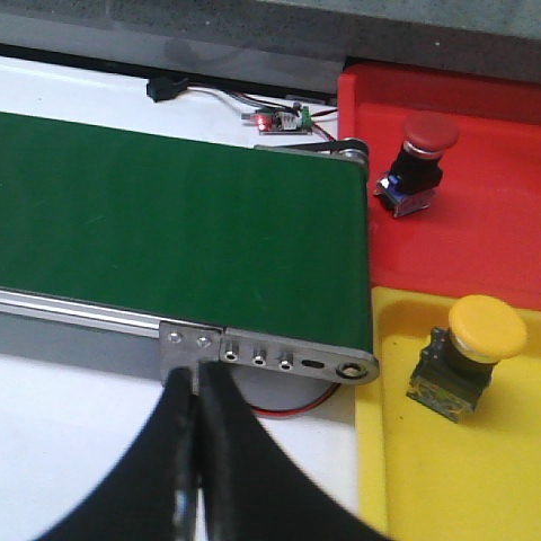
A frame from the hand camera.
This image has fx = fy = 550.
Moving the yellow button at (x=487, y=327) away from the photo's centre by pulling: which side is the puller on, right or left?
right

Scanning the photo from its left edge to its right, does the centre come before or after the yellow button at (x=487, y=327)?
before

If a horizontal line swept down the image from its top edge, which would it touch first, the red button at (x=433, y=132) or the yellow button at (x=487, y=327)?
the red button

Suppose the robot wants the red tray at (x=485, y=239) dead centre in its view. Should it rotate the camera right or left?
right

